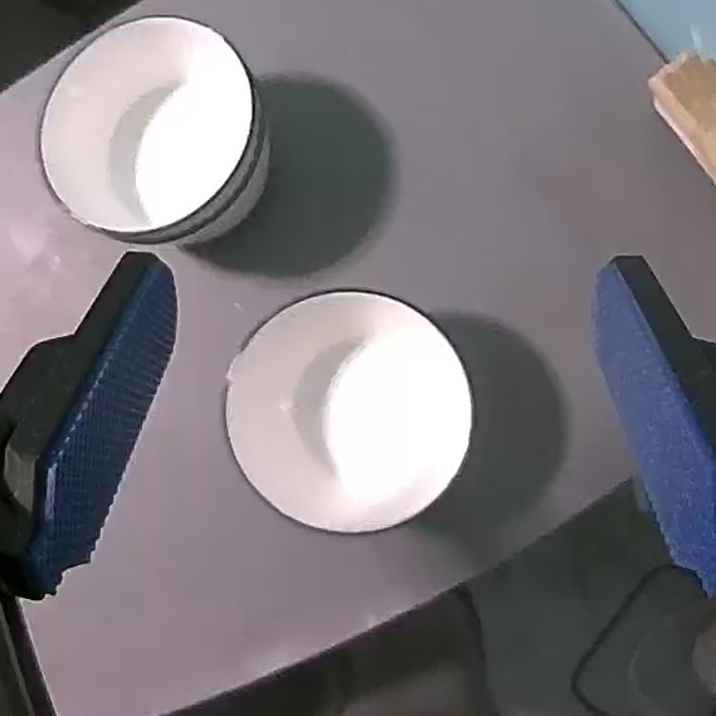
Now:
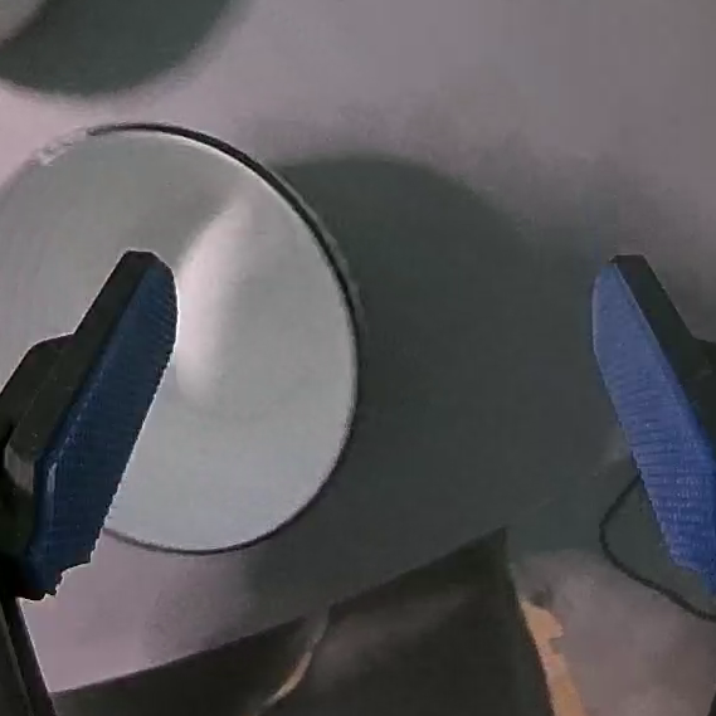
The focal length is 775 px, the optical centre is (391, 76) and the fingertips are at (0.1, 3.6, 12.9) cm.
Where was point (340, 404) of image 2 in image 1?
[454, 450]
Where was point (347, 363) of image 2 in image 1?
[466, 422]
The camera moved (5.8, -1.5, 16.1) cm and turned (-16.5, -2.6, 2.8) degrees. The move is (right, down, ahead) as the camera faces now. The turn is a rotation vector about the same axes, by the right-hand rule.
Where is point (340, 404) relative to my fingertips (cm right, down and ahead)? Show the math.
In image 1: (454, 450)
Lens distortion: too large to triangulate
Estimated depth ≈ 16.8 cm
Right of the camera ≈ -1.2 cm
Down from the camera ≈ 7.6 cm
Offset = (right, down, depth) − fingertips = (-1.2, 7.6, 16.8) − (0.1, 3.6, 12.9) = (-1.3, 4.0, 3.9) cm
Would closing now pinch that exact spot? no
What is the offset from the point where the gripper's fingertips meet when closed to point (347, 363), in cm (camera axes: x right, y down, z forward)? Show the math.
In image 1: (466, 422)
Lens distortion: too large to triangulate
Estimated depth ≈ 16.6 cm
Right of the camera ≈ -1.0 cm
Down from the camera ≈ 6.5 cm
Offset = (right, down, depth) − fingertips = (-1.0, 6.5, 16.6) − (0.1, 3.6, 12.9) = (-1.1, 2.9, 3.7) cm
Would closing now pinch that exact spot? no
